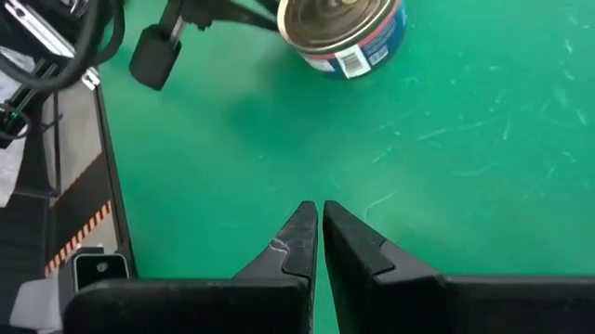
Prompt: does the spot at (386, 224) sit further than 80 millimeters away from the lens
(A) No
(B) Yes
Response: (B) Yes

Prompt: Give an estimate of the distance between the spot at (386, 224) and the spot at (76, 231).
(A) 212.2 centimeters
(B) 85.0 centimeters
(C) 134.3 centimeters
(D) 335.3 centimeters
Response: (A) 212.2 centimeters

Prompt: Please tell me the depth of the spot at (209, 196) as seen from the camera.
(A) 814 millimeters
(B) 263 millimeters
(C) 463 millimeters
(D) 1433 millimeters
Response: (B) 263 millimeters

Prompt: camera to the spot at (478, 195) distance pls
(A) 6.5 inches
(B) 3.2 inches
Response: (A) 6.5 inches

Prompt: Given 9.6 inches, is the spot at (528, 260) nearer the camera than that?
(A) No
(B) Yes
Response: (B) Yes

